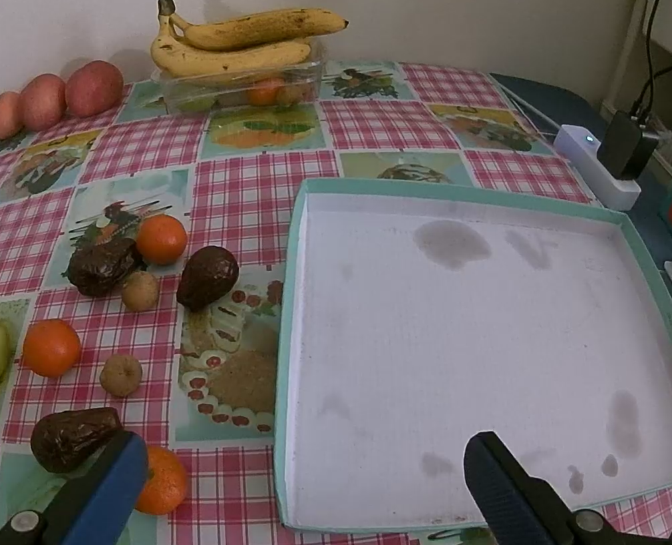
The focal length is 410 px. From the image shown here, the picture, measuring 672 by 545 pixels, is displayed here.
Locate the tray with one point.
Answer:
(288, 397)

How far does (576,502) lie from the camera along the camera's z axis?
17.9 centimetres

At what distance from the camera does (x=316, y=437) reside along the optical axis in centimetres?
20.2

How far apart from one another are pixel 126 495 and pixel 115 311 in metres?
0.199

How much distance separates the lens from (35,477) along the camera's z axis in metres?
0.169

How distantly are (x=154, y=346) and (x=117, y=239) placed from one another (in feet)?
0.291

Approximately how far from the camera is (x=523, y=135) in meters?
0.414

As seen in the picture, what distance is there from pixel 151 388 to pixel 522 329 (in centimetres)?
23.8

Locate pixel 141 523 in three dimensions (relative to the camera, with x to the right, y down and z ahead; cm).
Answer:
(-10.0, 12.8, 16.5)

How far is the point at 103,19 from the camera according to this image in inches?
16.52

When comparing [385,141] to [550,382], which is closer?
[550,382]

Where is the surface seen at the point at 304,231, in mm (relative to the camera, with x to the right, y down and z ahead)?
(-22, -29, 293)

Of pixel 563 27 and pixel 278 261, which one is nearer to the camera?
pixel 278 261

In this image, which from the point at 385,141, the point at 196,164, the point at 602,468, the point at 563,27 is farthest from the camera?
the point at 563,27

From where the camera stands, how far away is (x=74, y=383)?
213mm

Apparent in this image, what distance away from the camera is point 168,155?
0.353 meters

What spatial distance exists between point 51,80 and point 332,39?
37.9cm

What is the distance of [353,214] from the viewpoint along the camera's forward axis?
311mm
